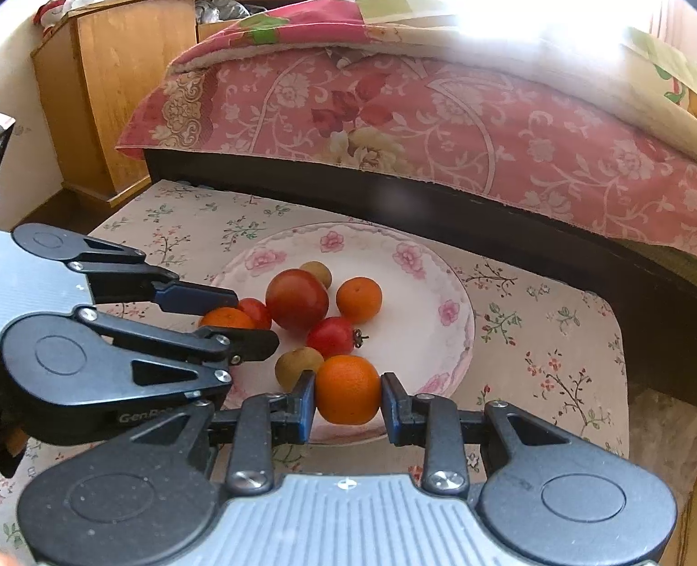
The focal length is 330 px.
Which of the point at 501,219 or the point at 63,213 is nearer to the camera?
the point at 501,219

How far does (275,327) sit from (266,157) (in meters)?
0.208

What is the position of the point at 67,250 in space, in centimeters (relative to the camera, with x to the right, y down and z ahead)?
(-14.2, -1.9, 12.7)

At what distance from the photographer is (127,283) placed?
0.491ft

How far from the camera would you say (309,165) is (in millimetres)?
334

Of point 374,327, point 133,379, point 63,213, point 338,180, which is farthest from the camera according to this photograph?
point 63,213

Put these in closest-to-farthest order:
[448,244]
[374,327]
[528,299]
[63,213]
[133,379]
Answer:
[133,379], [374,327], [528,299], [448,244], [63,213]

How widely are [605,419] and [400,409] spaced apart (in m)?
0.193

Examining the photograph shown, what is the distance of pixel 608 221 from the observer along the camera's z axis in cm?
22.5

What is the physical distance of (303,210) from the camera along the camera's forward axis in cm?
35.4

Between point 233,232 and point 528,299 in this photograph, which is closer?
point 528,299

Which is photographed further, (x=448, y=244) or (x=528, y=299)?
(x=448, y=244)

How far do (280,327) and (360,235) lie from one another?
0.102 m

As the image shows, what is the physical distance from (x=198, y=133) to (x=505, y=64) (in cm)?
35.4

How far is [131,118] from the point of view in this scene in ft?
1.225

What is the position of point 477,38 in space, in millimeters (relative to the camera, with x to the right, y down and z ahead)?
(108, -208, 214)

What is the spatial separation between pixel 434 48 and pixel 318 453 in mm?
322

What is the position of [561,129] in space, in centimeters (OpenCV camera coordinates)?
(17.8, -13.1, 22.1)

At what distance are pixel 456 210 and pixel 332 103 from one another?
0.155m

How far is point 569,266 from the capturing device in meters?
0.265

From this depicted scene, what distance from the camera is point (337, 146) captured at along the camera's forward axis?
0.308 m

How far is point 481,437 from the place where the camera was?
0.085 m

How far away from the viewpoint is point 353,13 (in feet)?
0.815
